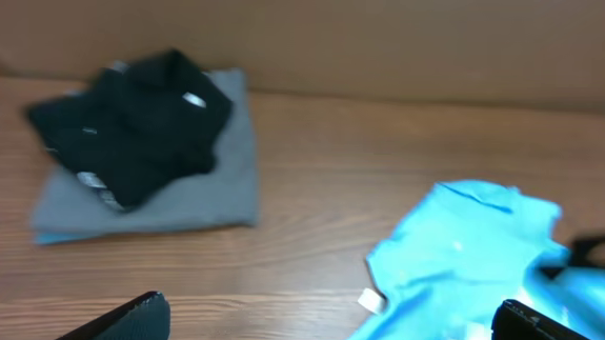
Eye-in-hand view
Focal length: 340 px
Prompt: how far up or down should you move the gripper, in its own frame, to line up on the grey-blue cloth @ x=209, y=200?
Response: Go 15.3 cm down.

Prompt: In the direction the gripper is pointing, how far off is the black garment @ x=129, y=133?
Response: 35.3 cm more.

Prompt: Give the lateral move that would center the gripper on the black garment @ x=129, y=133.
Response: From here, 26.3 cm left.

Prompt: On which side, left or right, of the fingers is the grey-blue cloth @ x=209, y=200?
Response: That's left.

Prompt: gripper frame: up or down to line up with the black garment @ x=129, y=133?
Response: It's down in the gripper's frame.

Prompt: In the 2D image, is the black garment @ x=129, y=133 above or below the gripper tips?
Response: The black garment @ x=129, y=133 appears above the gripper tips in the 2D image.

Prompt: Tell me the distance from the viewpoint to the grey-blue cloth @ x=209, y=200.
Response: Looks like 48.1 cm.

